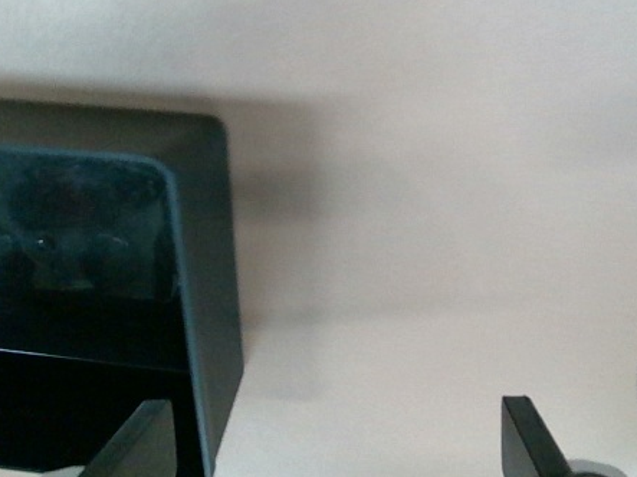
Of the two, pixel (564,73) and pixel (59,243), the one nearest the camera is pixel (564,73).
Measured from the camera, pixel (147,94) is 37.8 centimetres away.
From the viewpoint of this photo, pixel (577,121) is 32.8 centimetres away.
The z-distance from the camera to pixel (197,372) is 32.2 centimetres.
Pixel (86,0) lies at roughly 35.5 centimetres from the camera.
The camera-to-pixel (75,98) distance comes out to 39.1 centimetres.
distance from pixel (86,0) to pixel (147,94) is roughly 6.6 centimetres
